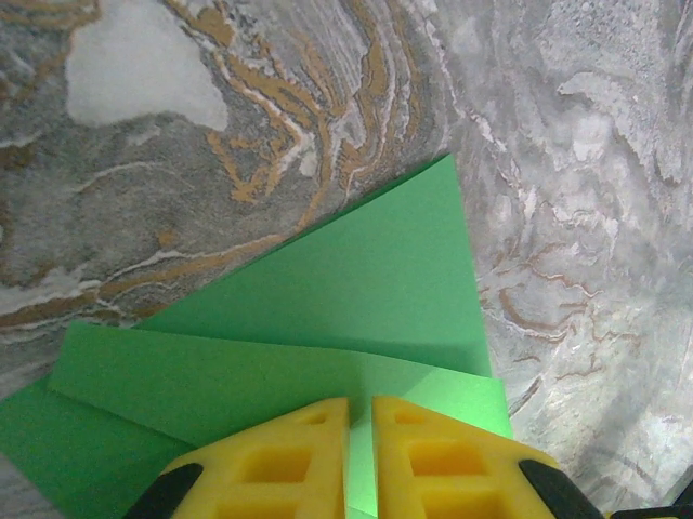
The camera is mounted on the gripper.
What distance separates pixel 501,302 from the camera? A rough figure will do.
0.13 metres

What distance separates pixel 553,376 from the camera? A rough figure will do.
0.16 metres

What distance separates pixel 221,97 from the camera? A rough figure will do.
0.07 metres

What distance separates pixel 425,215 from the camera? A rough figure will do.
0.10 metres

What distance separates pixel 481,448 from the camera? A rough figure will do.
0.07 metres

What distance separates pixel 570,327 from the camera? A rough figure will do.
0.16 metres

